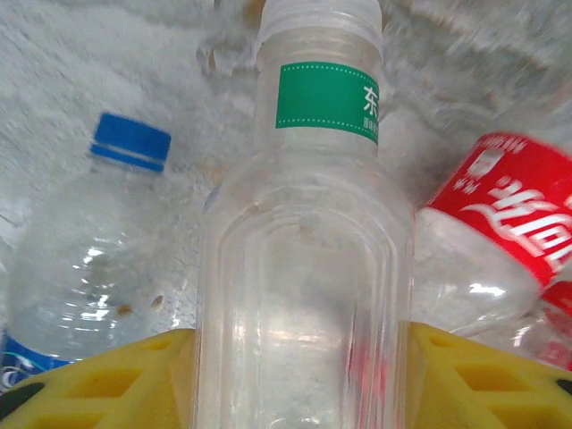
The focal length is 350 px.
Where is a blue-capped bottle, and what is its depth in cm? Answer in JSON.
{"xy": [84, 297], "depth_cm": 15.1}
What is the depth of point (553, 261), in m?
0.136
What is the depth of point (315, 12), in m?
0.094
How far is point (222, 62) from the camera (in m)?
0.180
